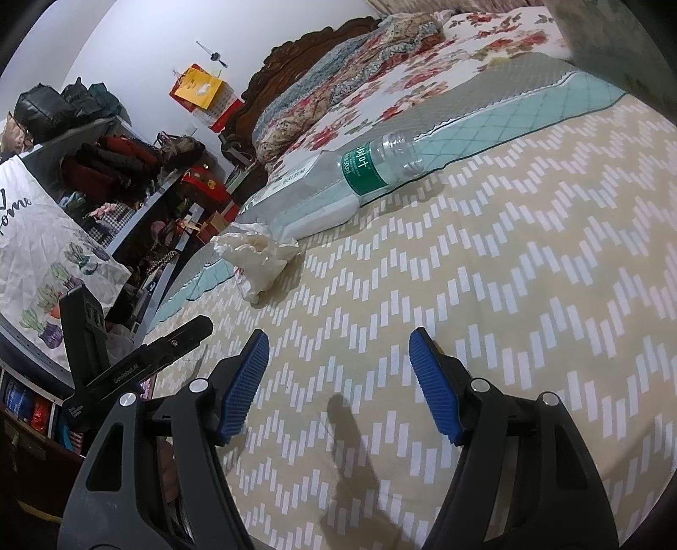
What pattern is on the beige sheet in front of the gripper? Zigzag rows of short white dashes
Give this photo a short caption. Gripper approaching items on a bed
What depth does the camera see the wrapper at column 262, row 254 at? 8.6 inches
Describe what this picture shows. A gripper with two blue-padded fingers faces a bed where a clear plastic bottle and a crumpled white item lie on a patterned sheet, with shelves of bags off to the left.
